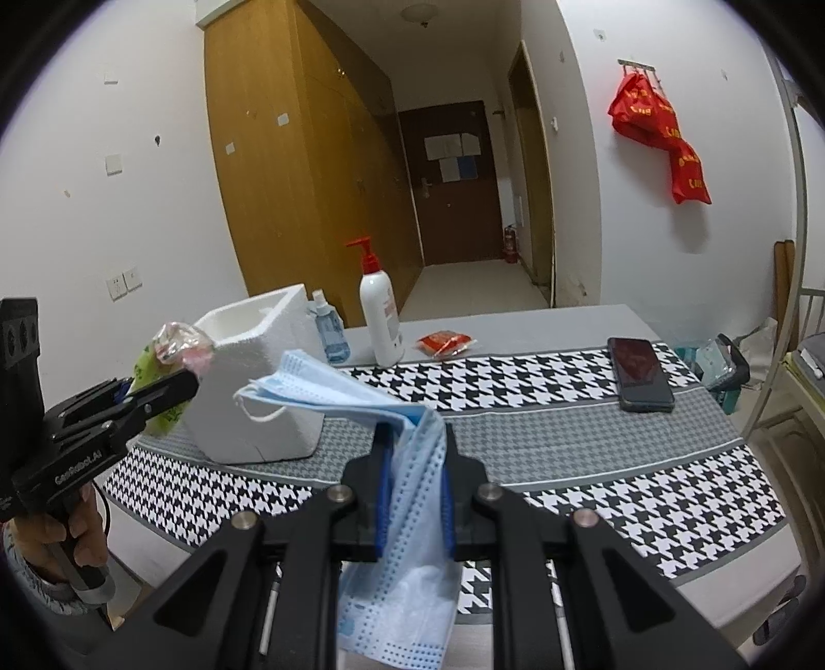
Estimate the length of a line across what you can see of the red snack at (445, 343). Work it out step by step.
True span ≈ 8.4 cm
Edges: (420, 348), (471, 338)
Span in the image = √((471 − 420)² + (348 − 338)²) = 52 px
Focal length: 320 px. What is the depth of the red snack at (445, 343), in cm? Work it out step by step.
Depth = focal length × true span / span in the image = 320 × 8.4 / 52 = 51.7 cm
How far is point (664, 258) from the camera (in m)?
1.074
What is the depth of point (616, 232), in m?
1.086
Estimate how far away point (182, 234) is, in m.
1.141
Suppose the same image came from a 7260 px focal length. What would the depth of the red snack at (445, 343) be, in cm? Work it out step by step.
Depth = focal length × true span / span in the image = 7260 × 8.4 / 52 = 1172.8 cm
